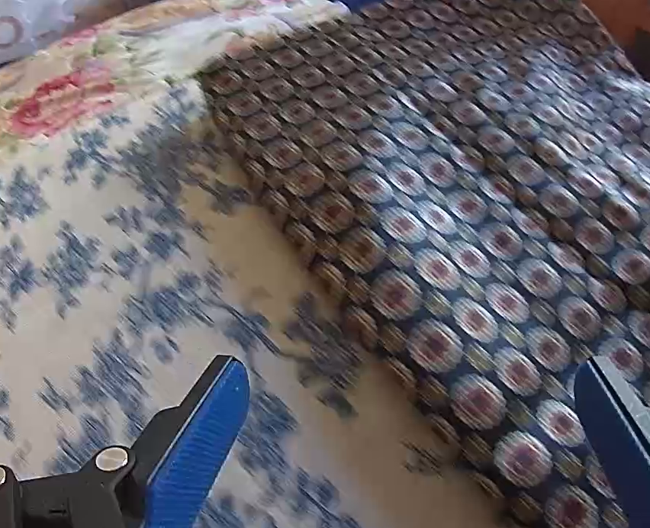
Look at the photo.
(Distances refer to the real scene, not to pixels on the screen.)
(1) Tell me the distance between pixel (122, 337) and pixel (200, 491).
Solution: Roughly 11.4 cm in a straight line.
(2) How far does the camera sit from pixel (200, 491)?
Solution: The depth is 8.6 cm.
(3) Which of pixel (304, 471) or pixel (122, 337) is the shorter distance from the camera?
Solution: Pixel (304, 471) is in front.
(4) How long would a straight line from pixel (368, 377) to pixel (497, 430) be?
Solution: Just about 5.1 cm.
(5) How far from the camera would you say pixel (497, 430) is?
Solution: About 13.5 cm.
